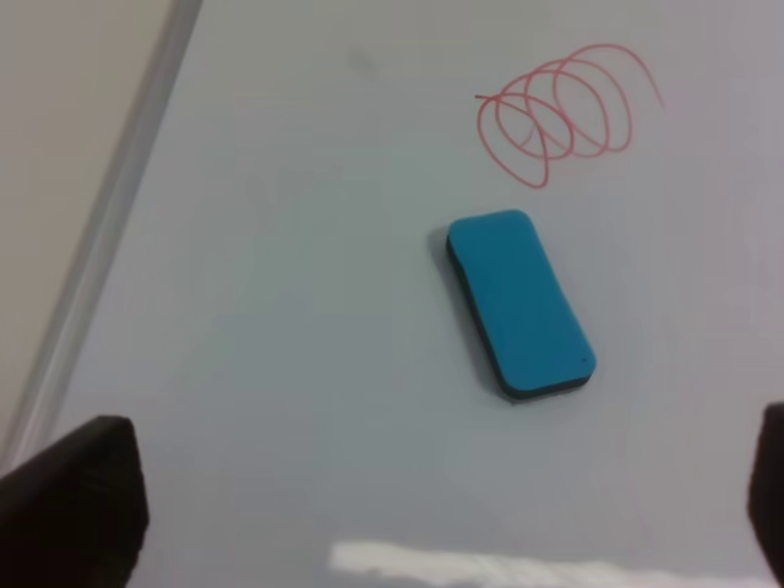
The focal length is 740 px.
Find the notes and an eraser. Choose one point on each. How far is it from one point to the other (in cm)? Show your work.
Notes: pixel (564, 110), depth: about 47.0 cm
Eraser: pixel (521, 305), depth: about 37.6 cm
Difference across the image: about 12.9 cm
Depth difference = 47.0 - 37.6 = 9.4 cm
Total distance = sqrt(difference across the image^2 + depth difference^2) = sqrt(12.9^2 + 9.4^2) = 16.0 cm
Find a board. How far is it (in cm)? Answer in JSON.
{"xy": [308, 308], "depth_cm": 38.5}
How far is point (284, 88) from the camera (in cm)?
46.6
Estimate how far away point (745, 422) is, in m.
0.367
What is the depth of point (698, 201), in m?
0.440
